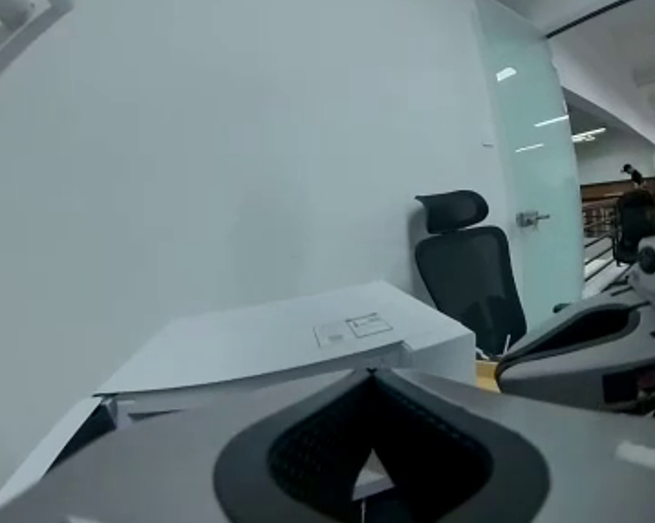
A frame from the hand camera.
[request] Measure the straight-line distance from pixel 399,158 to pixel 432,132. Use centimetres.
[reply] 22.4 centimetres
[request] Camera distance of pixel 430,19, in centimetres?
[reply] 99.2 centimetres
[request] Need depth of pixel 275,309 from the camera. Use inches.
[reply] 19.8 inches
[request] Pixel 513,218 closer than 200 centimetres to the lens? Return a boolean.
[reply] true
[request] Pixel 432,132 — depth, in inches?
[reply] 40.9 inches
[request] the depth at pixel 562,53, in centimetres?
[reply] 165.9 centimetres
